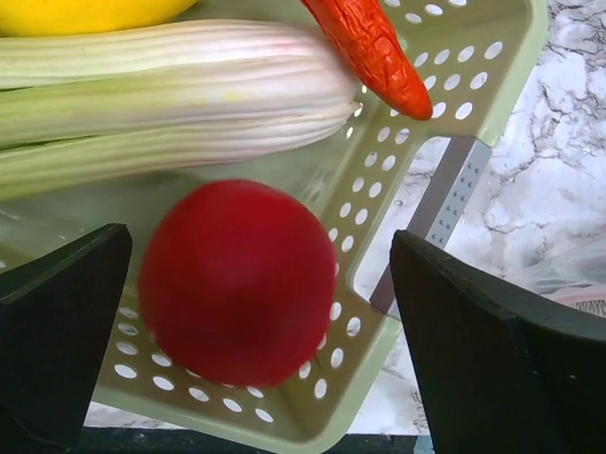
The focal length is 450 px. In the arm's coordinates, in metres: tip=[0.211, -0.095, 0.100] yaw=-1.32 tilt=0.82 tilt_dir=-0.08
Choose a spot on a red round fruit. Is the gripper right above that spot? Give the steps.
Red round fruit: pixel (237, 277)
Where the gripper would land: (247, 235)
Gap right in the image ≈ -0.004 m
Gap up in the image ≈ -0.013 m
Image right, in the arm's axes = (cos(yaw), sin(yaw)) = (cos(-1.32), sin(-1.32)) = (0.248, -0.969)
Image up, in the arm's axes = (-sin(yaw), cos(yaw)) = (0.969, 0.248)
Move = gap right × image right + gap up × image up = -0.004 × (0.248, -0.969) + (-0.013) × (0.969, 0.248) = (-0.014, 0.001) m
Target = tip + move = (0.211, -0.095) + (-0.014, 0.001) = (0.197, -0.094) m
Length of the move = √((-0.014)² + 0.001²) = 0.014 m
Lined up (within 0.02 m)? 0.014 < 0.02, so yes
